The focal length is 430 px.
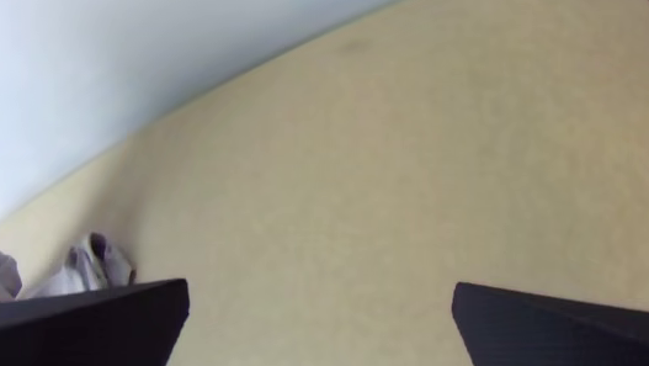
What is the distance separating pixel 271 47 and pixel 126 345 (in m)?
0.463

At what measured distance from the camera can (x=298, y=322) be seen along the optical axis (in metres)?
0.332

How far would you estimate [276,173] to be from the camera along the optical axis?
40.3 cm

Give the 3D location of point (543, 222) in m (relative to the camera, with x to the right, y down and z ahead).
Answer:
(0.160, 0.029, 0.280)

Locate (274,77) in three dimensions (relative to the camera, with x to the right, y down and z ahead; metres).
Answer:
(-0.056, -0.119, 0.461)

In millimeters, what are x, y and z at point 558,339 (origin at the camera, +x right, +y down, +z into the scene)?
(41, 27, 62)

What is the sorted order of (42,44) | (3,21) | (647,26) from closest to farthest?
(647,26) → (3,21) → (42,44)

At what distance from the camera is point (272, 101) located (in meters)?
0.446

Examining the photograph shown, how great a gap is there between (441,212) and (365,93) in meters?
0.144

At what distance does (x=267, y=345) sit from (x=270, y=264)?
0.235 ft

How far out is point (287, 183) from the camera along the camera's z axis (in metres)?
0.393

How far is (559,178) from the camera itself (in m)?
0.286

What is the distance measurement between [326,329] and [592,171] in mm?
241

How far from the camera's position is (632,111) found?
0.903 ft

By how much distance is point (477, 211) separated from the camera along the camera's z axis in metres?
0.306

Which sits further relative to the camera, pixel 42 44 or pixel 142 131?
pixel 142 131

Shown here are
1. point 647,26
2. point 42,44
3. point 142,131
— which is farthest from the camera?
point 142,131

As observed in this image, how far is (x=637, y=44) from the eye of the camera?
29.1cm

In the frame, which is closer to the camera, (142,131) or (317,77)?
(317,77)

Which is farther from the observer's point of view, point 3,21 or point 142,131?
point 142,131

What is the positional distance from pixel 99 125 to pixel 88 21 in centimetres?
17.9

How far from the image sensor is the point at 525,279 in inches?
10.66

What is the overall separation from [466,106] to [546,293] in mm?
169
